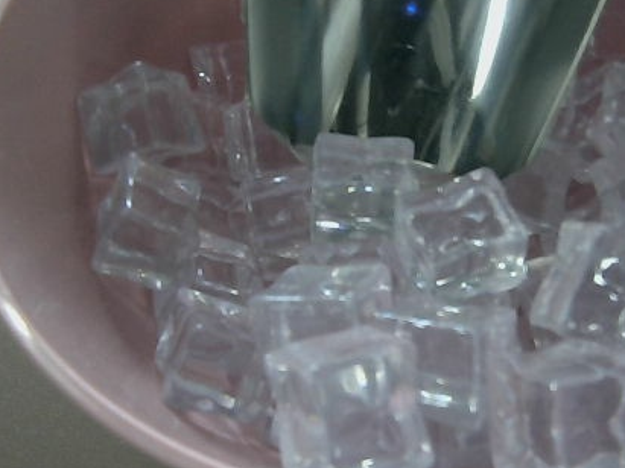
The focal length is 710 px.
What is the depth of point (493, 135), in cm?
13.6
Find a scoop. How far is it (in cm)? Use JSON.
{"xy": [428, 17], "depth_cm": 12.1}
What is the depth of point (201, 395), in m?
0.157
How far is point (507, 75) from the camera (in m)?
0.128
